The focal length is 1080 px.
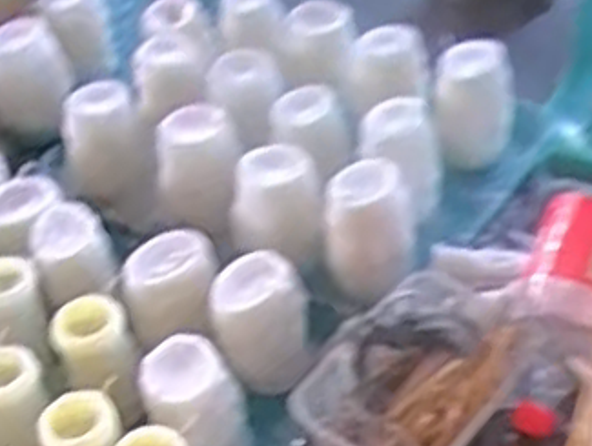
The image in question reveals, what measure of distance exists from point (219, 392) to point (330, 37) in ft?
1.393

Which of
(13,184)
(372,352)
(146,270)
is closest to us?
(372,352)

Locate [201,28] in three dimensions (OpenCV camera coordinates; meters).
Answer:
(-0.100, -0.207, 1.168)

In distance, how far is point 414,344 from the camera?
2.581 ft

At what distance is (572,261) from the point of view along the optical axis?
0.786m

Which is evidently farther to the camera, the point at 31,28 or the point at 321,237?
the point at 31,28

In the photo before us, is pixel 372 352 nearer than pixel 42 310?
Yes

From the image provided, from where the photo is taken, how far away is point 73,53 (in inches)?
47.20

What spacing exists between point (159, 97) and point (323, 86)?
7.13 inches

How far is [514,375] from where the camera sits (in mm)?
764

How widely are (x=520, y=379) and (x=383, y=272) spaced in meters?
0.173

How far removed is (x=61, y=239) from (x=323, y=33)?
0.333 metres

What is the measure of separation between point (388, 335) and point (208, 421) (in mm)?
144

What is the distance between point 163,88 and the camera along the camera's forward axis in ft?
3.616

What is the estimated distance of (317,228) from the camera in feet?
3.102

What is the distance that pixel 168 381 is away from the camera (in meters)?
0.802

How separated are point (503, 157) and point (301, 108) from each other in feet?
0.718

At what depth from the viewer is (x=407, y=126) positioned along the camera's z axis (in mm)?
958

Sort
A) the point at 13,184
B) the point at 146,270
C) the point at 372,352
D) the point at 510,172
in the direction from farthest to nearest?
the point at 510,172
the point at 13,184
the point at 146,270
the point at 372,352

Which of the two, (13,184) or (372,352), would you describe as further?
(13,184)

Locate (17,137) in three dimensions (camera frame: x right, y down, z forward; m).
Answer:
(-0.321, -0.098, 1.283)

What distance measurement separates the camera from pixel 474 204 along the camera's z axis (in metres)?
1.085

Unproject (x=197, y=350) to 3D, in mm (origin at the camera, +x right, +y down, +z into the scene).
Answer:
(-73, 96, 812)
